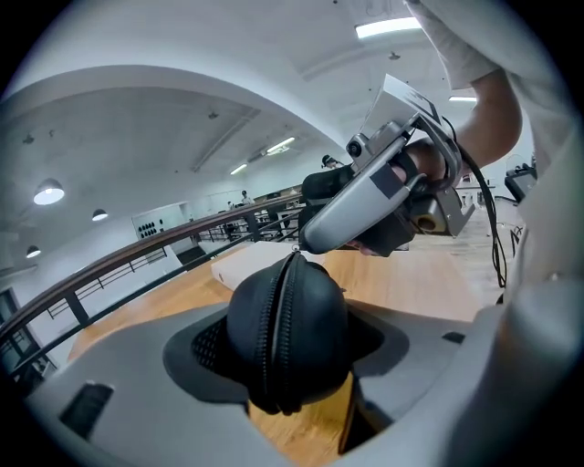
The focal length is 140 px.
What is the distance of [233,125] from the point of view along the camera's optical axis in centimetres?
286.4

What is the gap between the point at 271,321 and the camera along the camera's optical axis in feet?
0.241

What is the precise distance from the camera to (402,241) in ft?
0.401

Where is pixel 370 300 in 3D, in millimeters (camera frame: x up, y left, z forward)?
(-142, -165, 246)

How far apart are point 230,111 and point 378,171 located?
372.6 centimetres

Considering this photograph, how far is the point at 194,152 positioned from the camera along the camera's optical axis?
353.8 centimetres

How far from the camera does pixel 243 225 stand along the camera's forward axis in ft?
11.817

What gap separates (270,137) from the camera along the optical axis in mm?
3832

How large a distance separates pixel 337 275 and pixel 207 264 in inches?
24.01

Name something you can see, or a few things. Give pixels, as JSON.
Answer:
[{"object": "case", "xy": [287, 338]}]

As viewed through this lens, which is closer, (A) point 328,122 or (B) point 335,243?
(B) point 335,243

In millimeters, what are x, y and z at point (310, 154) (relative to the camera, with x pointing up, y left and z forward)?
(2524, -661, 4102)

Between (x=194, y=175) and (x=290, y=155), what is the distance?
147.52 inches

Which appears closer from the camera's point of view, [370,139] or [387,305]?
[370,139]

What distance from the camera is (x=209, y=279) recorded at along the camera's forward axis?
0.472 m

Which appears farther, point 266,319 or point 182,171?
point 182,171

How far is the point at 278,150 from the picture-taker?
13.886 feet

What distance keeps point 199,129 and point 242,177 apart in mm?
2958
